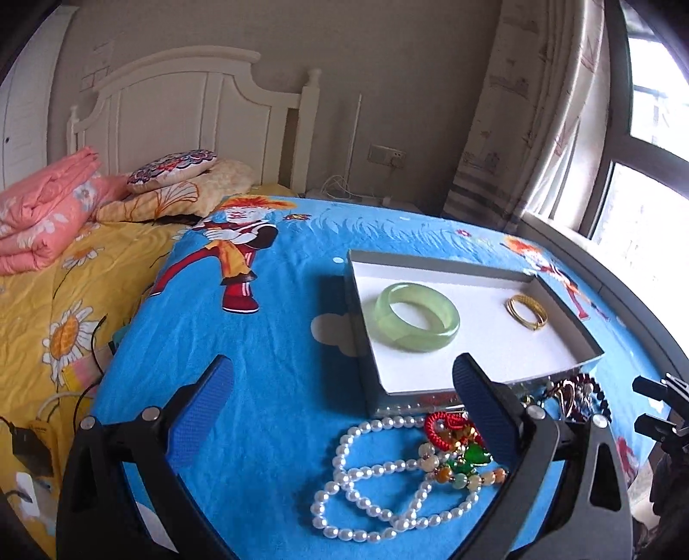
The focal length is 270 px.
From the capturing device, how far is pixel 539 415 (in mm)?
60

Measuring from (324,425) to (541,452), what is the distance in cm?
12.6

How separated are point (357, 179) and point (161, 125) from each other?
1005mm

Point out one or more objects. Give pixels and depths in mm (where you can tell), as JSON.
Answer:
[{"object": "pearl necklace", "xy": [370, 478]}, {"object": "window", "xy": [646, 172]}, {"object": "pillow", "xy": [172, 170], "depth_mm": 697}, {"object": "red-and-green charm string", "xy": [457, 448]}, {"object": "green jade bangle", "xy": [417, 318]}, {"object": "gold bangle", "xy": [526, 311]}]

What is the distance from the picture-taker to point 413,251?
14.84 inches

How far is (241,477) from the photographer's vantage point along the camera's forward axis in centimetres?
10.7

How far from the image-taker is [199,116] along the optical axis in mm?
886

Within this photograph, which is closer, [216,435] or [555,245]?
[216,435]

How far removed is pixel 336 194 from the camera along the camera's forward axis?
1083 mm

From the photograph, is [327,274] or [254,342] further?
[327,274]

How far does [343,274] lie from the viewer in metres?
0.292

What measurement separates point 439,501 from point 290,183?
118.3 cm

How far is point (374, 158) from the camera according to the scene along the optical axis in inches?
43.59

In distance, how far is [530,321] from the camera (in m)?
0.268

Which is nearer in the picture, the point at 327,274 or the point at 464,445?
the point at 464,445

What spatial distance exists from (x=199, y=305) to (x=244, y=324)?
5.0cm

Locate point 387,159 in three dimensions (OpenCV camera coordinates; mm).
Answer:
(201, -566, 1112)

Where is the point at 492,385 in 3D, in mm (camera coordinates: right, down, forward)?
(53, 37, 79)
